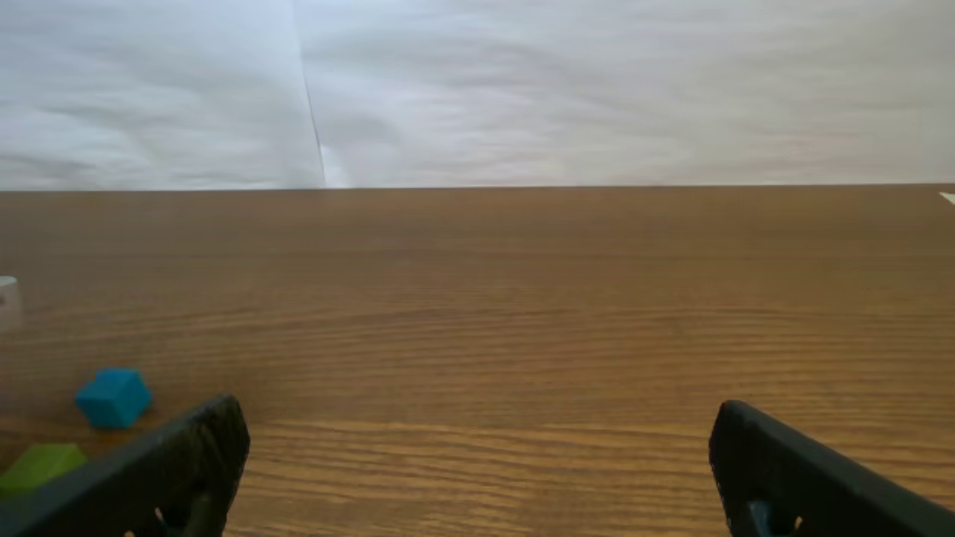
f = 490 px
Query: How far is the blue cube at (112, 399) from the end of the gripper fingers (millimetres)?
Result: 315
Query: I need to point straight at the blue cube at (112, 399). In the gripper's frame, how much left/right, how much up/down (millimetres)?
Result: left 234, down 143
